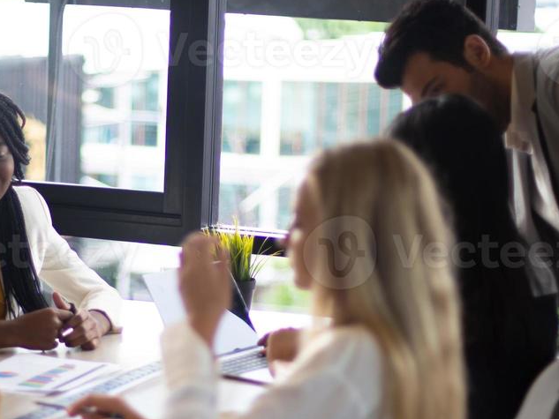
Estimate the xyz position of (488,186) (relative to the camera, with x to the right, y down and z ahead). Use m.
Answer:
(0.34, -0.04, 2.08)

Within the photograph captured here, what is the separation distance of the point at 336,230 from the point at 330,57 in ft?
6.33

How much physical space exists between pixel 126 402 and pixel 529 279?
0.72m

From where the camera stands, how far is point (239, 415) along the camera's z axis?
1.59 metres

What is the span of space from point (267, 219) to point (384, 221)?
1.94 metres

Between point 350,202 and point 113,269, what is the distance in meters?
2.16

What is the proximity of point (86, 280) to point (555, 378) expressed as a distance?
1425 mm

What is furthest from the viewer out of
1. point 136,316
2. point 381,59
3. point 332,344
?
point 136,316

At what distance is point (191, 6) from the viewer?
11.6ft

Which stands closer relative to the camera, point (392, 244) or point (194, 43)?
point (392, 244)

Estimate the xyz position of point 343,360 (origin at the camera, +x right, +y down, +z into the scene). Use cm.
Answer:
(8, 19, 158)

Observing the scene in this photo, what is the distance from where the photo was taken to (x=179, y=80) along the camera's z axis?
139 inches

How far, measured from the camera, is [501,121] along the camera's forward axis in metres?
2.64

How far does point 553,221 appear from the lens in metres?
2.64

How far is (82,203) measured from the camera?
364 cm

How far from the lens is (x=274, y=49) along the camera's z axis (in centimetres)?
355

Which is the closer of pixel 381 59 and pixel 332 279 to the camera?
pixel 332 279

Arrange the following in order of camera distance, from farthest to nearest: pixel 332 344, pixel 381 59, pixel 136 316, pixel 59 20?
1. pixel 59 20
2. pixel 136 316
3. pixel 381 59
4. pixel 332 344

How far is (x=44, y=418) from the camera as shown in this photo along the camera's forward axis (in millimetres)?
2075

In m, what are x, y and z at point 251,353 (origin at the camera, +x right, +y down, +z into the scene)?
(-0.06, 0.31, 2.64)

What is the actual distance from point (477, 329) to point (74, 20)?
194 centimetres

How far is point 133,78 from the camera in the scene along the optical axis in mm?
3603

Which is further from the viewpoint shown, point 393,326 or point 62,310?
point 62,310
